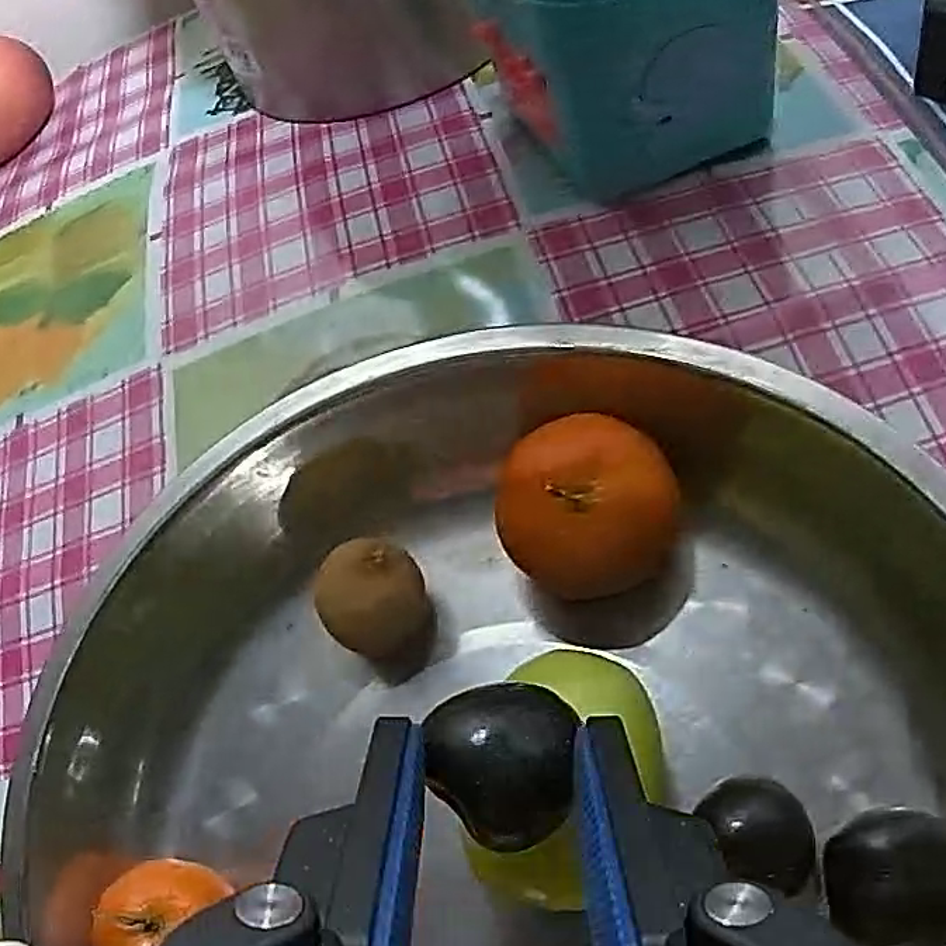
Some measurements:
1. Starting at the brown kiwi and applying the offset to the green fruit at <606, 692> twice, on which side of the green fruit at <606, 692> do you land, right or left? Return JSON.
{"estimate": "right"}
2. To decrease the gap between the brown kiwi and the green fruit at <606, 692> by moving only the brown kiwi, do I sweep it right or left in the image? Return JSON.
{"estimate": "right"}
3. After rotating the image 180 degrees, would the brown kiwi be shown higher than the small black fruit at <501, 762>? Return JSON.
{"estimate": "no"}
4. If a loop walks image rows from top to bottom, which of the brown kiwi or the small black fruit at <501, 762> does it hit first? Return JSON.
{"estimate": "the brown kiwi"}
